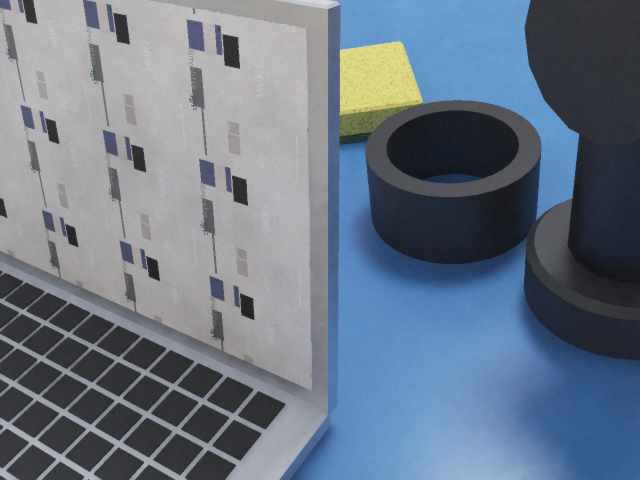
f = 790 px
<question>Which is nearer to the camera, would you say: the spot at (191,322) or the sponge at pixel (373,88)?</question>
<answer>spot at (191,322)</answer>
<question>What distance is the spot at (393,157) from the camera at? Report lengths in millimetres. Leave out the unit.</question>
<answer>487</answer>
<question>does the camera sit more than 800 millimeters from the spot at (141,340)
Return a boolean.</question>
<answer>false</answer>
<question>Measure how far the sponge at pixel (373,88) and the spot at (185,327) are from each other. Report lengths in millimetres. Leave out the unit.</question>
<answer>247</answer>
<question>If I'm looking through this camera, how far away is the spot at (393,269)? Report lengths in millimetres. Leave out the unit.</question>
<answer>456</answer>
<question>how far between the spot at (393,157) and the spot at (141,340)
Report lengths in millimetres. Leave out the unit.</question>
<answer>187</answer>
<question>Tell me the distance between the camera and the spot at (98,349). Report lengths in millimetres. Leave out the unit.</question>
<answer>415</answer>
